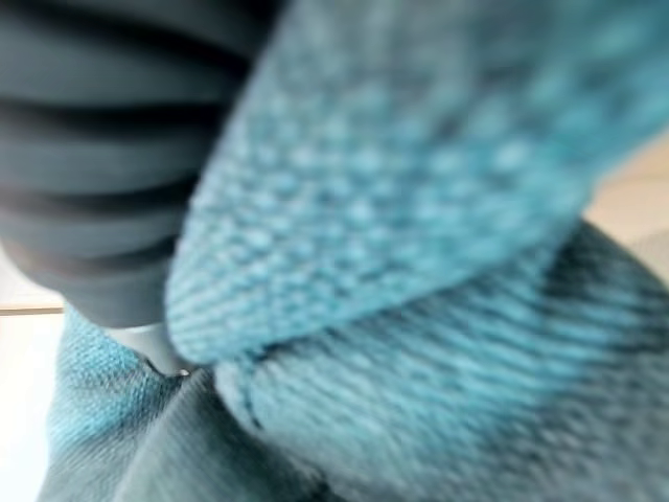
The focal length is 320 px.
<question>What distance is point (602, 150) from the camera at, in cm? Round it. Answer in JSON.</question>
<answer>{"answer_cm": 4}</answer>
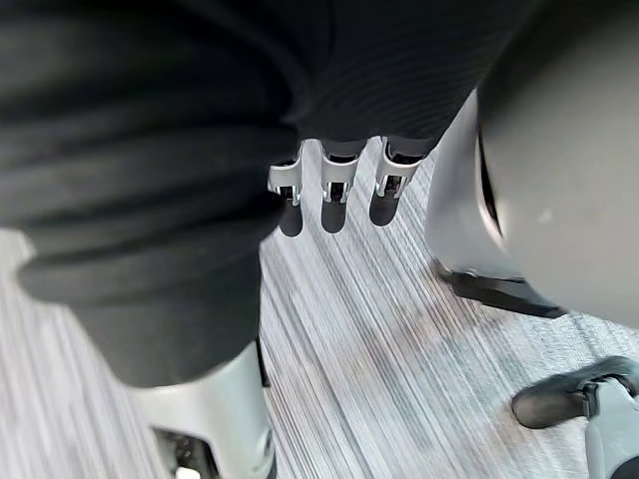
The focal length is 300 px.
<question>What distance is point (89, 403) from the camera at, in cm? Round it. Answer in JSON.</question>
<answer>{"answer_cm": 77}</answer>
